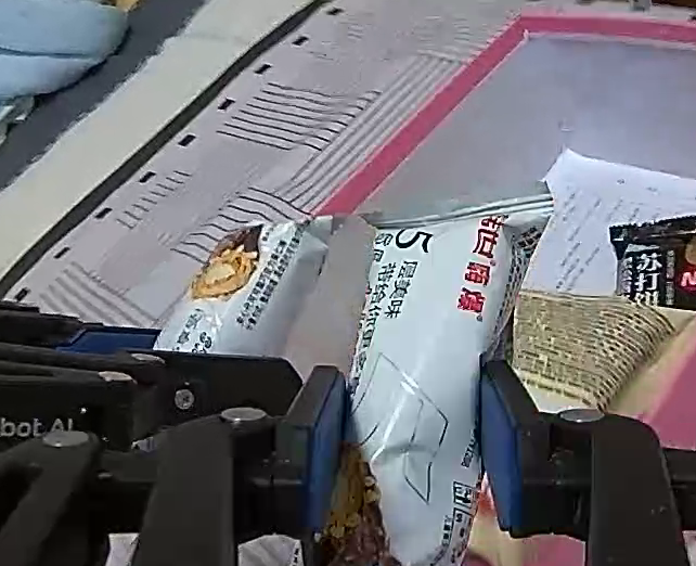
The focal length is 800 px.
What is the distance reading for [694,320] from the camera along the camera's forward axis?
1.097 ft

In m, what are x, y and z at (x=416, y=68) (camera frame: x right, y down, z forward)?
(0.057, -0.180, 0.665)

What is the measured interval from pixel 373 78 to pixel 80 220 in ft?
0.986

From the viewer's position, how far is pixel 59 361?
0.161 metres

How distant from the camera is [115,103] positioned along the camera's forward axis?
2.877ft

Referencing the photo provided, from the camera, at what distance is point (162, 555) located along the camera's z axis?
7.1 centimetres

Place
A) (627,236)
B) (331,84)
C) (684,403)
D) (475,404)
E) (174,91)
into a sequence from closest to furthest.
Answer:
(475,404)
(684,403)
(627,236)
(331,84)
(174,91)

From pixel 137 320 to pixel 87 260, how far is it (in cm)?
12.8

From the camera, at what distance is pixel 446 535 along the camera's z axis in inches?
5.17

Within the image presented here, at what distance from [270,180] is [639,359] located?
1.236ft

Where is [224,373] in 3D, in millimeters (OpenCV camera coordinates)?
(-29, 21, 187)

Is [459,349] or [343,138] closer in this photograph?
[459,349]

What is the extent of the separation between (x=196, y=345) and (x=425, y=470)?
3.74 inches

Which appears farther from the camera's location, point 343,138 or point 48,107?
point 48,107

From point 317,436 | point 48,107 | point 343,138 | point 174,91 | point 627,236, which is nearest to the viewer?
point 317,436

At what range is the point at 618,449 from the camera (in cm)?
9.5

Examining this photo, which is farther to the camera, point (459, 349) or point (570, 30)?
point (570, 30)

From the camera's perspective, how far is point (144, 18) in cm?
100.4

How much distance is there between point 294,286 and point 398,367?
89 millimetres

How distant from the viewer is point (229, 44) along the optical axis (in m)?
0.858

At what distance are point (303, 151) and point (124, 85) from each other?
36.7cm

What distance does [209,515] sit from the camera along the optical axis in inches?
3.17

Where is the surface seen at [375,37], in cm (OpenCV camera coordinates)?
(2.5, -23.1, 73.9)
